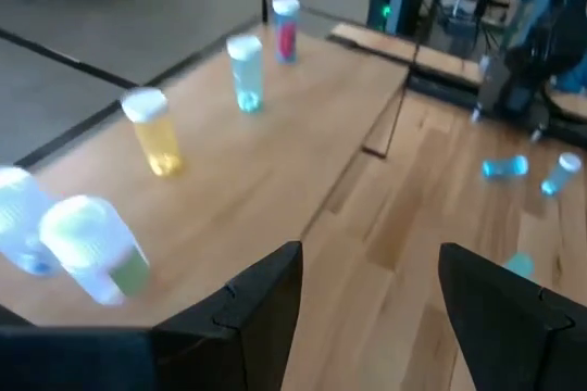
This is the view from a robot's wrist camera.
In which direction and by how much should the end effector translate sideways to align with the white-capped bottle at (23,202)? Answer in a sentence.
The left/right displacement of the white-capped bottle at (23,202) relative to the tool tip is 18 centimeters left.
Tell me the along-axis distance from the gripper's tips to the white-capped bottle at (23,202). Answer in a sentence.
The along-axis distance from the fingertips to the white-capped bottle at (23,202) works out to 7 centimeters.
